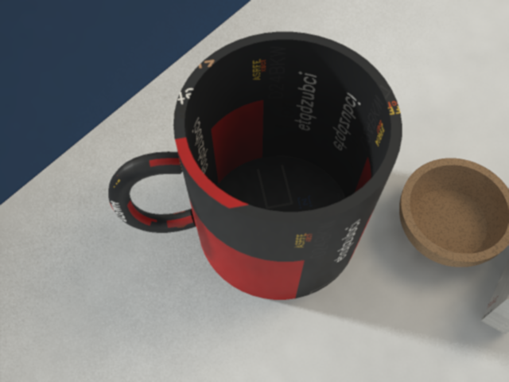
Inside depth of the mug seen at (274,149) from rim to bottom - 98 millimeters
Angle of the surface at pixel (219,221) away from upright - 1°
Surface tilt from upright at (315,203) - 90°
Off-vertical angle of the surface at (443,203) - 90°
